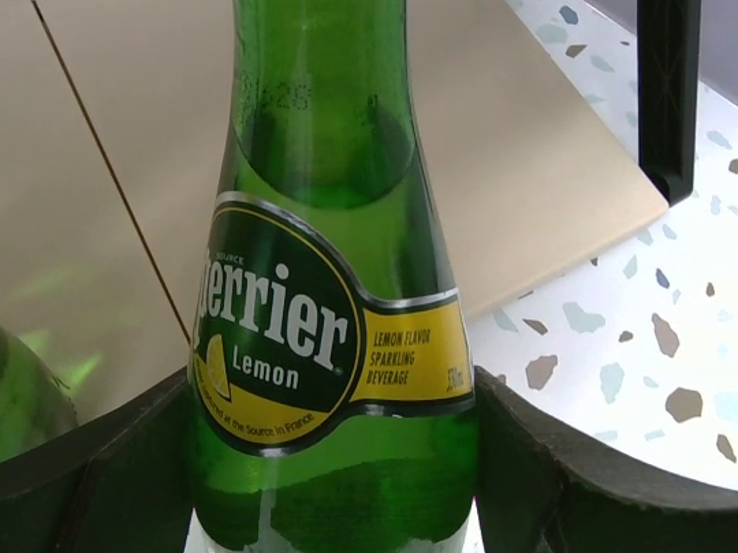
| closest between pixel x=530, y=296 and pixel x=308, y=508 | pixel x=308, y=508 |
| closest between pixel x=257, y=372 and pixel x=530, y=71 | pixel x=257, y=372 |
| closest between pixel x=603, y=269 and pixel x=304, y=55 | pixel x=304, y=55 |
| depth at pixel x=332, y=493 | 3.5 inches |
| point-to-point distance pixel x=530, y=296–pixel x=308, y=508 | 7.7 inches |
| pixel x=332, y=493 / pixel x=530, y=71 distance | 10.2 inches |
